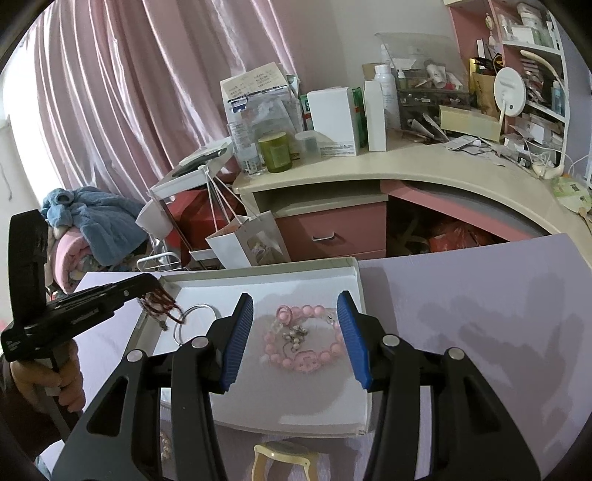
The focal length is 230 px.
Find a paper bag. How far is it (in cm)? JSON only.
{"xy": [251, 241], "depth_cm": 59.6}
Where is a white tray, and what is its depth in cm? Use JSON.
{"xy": [325, 403], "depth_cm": 16.5}
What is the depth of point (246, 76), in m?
0.56
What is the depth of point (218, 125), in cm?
77.9
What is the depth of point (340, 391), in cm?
17.0
